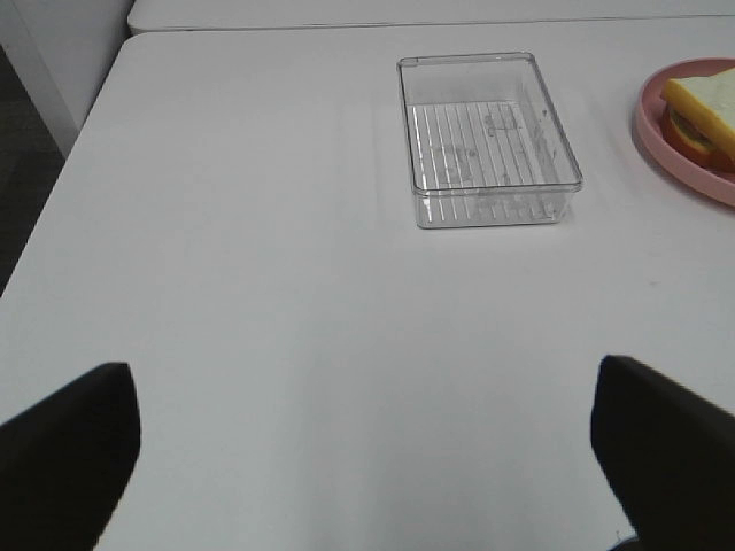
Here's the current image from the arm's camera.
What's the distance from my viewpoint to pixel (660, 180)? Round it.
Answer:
51 cm
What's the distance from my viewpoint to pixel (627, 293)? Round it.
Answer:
43 cm
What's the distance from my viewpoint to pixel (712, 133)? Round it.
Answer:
49 cm
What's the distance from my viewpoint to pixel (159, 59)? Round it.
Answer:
65 cm
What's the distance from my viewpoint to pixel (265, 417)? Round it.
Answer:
37 cm
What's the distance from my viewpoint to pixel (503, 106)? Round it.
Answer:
59 cm
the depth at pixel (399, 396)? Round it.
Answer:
38 cm
